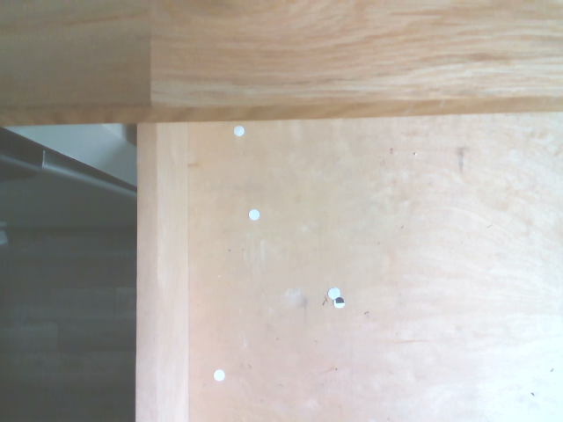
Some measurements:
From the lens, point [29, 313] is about 1.24 m away.
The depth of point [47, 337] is 1.23 m.
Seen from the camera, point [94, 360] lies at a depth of 1.23 m.
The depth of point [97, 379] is 1.23 m.
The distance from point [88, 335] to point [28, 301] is 0.16 m.
